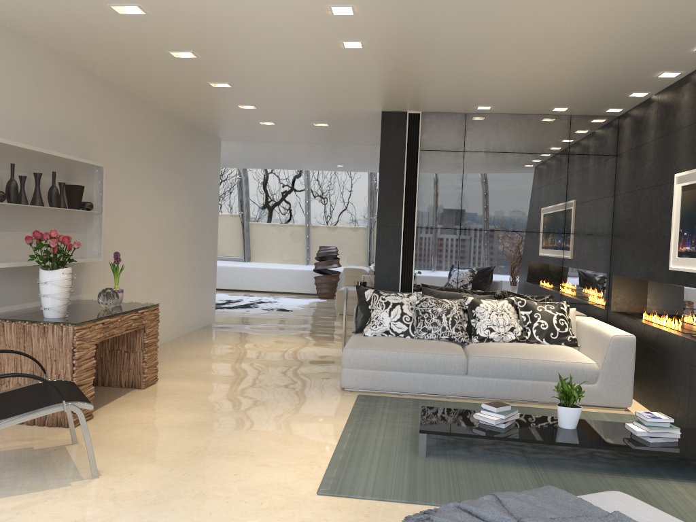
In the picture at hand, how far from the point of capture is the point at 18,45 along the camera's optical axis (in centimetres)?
465

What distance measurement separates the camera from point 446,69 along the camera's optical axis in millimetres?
5127

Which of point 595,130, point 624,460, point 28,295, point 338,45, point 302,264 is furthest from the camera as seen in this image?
point 302,264

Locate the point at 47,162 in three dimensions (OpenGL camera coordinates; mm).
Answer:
(-2398, 790, -4816)

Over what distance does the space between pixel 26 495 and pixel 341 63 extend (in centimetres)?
383

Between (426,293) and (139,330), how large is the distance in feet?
9.78

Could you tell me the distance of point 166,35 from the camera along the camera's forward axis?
4551 mm

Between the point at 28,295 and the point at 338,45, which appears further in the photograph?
the point at 28,295

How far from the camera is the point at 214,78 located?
5.75 m

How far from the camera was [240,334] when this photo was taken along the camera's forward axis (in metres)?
8.63

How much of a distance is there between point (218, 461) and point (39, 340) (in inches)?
63.8

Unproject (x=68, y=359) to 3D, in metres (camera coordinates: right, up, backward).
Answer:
(-1.98, -0.70, -4.26)

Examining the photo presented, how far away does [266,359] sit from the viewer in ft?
22.8

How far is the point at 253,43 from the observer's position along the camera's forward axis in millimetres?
4654

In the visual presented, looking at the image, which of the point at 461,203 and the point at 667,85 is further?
the point at 461,203

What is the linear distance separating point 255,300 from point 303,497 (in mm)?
9962

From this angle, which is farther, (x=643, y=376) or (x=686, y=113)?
(x=643, y=376)

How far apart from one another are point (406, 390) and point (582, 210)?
9.60 ft

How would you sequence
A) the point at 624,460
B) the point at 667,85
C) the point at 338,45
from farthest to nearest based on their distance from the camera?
the point at 667,85 > the point at 338,45 > the point at 624,460

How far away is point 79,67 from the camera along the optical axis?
5.51 m

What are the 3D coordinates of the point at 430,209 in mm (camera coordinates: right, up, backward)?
(940, 592, -6860)

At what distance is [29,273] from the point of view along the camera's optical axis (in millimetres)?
4917

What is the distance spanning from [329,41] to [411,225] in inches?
111
